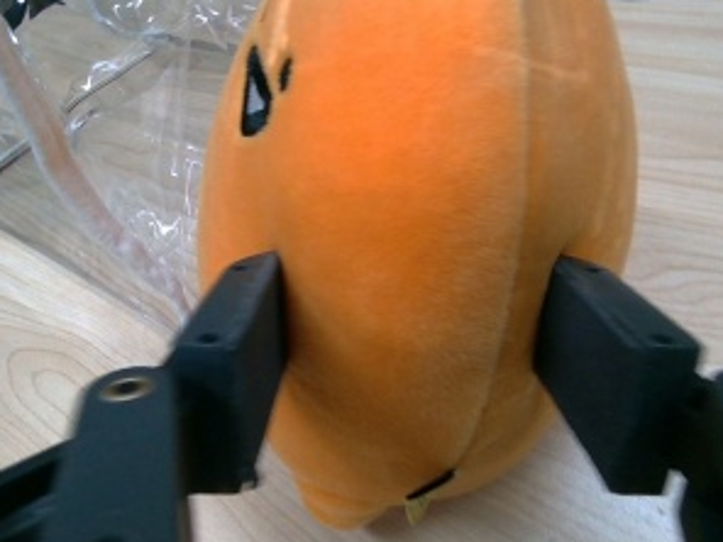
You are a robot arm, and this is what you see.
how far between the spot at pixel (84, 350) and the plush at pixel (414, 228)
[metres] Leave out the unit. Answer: 0.201
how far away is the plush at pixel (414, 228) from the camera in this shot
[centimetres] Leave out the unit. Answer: 8.0
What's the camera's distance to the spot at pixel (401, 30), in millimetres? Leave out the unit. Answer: 79
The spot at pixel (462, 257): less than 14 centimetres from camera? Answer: yes
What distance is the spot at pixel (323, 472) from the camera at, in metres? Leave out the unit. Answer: 0.109
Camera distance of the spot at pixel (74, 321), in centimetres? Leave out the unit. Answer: 24.3
